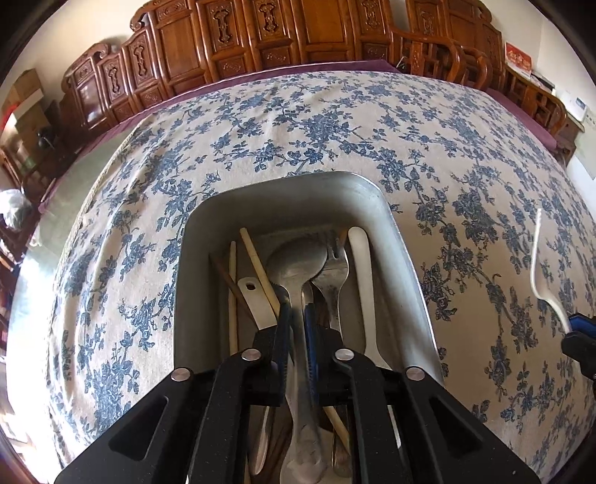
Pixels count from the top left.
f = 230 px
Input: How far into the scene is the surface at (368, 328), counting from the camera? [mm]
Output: 134 mm
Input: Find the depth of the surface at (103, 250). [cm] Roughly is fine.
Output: 20 cm
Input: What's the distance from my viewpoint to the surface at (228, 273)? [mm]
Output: 164 mm
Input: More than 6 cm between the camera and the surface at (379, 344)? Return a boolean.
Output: true
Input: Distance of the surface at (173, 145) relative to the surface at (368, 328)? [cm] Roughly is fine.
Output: 37 cm
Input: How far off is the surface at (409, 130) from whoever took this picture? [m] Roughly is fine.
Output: 0.25 m
